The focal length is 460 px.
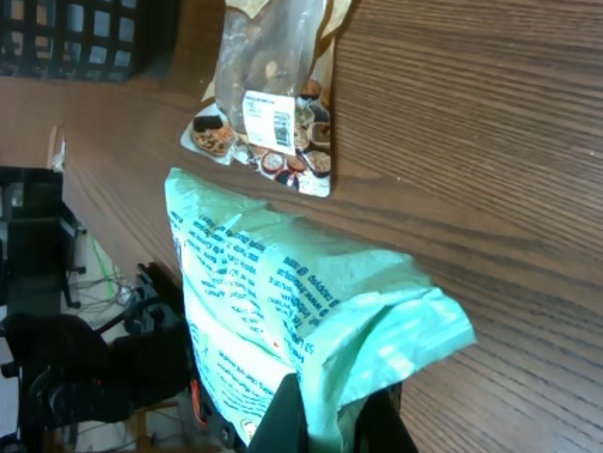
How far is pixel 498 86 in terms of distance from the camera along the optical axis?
0.225 m

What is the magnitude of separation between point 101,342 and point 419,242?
0.273 meters

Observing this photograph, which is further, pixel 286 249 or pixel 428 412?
pixel 428 412

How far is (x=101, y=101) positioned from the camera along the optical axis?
2.276ft

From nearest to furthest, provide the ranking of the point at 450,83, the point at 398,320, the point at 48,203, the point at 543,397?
the point at 398,320 → the point at 543,397 → the point at 450,83 → the point at 48,203

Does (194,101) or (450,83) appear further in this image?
(194,101)

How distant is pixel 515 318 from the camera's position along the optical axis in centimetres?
22.4

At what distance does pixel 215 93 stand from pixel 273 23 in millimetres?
73

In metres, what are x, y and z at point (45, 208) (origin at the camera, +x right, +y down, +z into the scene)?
(-2.082, -0.143, 3.945)

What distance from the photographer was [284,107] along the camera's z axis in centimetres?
31.0

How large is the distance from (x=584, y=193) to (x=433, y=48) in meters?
0.118

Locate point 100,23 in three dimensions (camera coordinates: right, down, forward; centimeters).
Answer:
(-18.6, -19.0, 44.6)

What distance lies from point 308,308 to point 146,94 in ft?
1.796

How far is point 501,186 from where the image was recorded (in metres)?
0.227

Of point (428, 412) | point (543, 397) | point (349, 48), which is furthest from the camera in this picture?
point (349, 48)

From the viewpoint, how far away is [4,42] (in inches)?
16.05

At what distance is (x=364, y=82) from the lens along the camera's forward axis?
0.975 feet

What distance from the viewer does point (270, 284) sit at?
9.7 centimetres

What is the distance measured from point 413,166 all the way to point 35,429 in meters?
0.333

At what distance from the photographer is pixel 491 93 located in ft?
0.751

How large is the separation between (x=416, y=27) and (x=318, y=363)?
0.243m

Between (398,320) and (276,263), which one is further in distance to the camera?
(276,263)

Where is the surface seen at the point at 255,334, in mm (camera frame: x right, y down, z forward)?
(-11, 26, 111)
